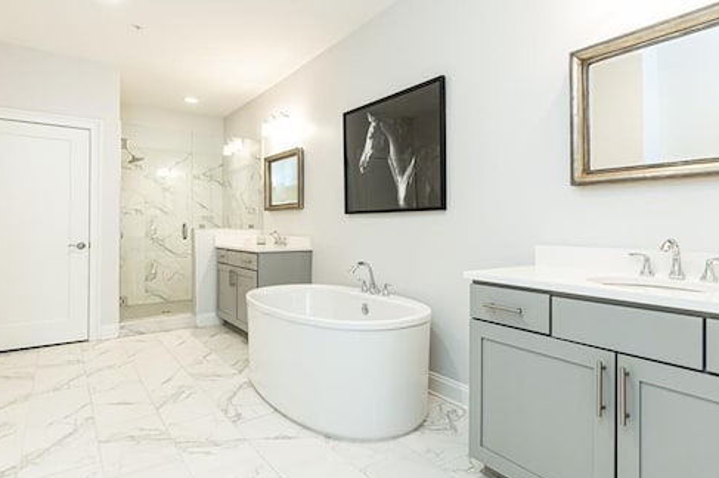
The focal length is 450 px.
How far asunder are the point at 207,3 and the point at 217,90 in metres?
2.08

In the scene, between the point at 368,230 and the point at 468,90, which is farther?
the point at 368,230

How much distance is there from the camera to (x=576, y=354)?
146cm

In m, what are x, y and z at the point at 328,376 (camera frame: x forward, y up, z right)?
(2.31, -0.69, -0.15)

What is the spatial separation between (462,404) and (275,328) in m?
1.16

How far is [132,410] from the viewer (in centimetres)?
270

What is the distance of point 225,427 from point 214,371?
3.28 ft

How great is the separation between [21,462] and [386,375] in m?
1.66

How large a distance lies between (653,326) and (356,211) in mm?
2421

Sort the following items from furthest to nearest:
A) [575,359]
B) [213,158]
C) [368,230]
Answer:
[213,158] > [368,230] > [575,359]

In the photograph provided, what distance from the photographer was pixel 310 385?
239 cm

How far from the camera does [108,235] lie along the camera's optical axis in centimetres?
436

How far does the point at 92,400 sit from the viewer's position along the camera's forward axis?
287 cm

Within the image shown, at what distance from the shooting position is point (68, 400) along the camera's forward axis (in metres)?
2.87

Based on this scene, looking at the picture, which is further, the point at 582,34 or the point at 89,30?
the point at 89,30

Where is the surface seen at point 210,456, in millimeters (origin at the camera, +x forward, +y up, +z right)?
(2155, -989, -673)

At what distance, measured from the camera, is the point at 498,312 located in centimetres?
174

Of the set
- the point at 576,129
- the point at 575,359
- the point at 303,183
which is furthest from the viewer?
the point at 303,183

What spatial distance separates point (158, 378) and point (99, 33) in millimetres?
2691

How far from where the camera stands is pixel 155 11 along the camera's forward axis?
3.22 metres

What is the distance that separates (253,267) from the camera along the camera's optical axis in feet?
13.3

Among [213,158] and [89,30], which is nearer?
[89,30]

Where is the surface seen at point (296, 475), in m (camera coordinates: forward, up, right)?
(1.97, -1.00, -0.26)
